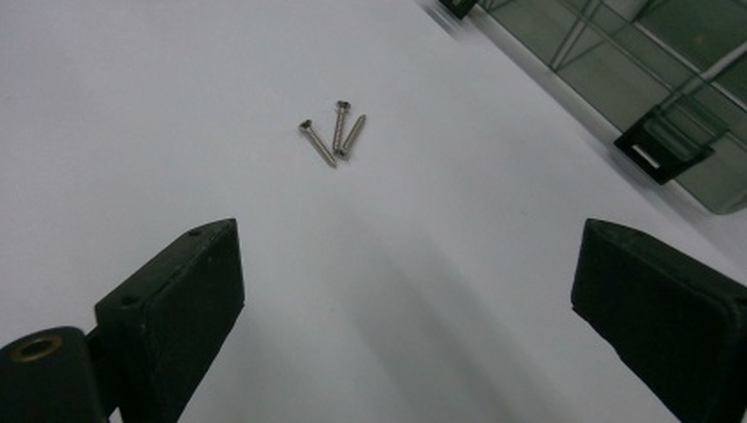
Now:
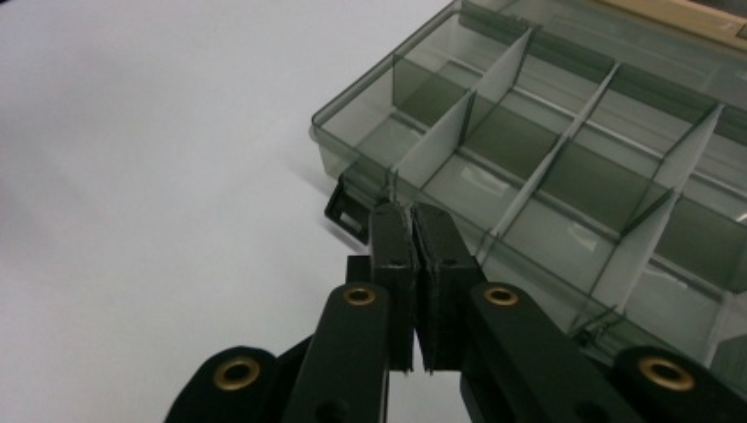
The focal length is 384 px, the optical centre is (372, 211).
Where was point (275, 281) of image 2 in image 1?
[367, 36]
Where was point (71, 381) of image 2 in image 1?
[179, 66]
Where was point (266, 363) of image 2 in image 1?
on the gripper
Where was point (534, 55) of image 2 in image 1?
out of view
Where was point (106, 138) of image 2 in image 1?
out of view
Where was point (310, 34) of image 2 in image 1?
out of view
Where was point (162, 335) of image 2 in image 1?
[260, 53]
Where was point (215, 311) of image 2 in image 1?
[309, 46]
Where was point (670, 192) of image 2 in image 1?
out of view
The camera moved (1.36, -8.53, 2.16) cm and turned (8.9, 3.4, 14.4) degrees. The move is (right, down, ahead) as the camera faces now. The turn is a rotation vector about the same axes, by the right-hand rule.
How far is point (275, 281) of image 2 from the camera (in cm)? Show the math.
Same point in image 1: (367, 36)
Lens distortion: small
With the camera's turn undone = (367, 36) rotated by (-8.9, -3.4, -14.4) degrees = (311, 112)
Parallax in y = 112 − 281 = -169 px
Pixels from centre = 112 − 211 = -99 px
Depth = (focal length × move down − pixels from centre × move ahead) / parallax = (384 × (-8.53) − (-99) × 2.16) / (-169) = (-3275.52 − (-213.84)) / (-169) = -3061.68 / (-169) = 18.1 cm
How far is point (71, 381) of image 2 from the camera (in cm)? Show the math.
Same point in image 1: (179, 66)
Lens distortion: small
With the camera's turn undone = (179, 66) rotated by (-8.9, -3.4, -14.4) degrees = (134, 181)
Parallax in y = 181 − 381 = -200 px
Pixels from centre = 181 − 211 = -30 px
Depth = (focal length × move down − pixels from centre × move ahead) / parallax = (384 × (-8.53) − (-30) × 2.16) / (-200) = (-3275.52 − (-64.8)) / (-200) = -3210.72 / (-200) = 16.1 cm
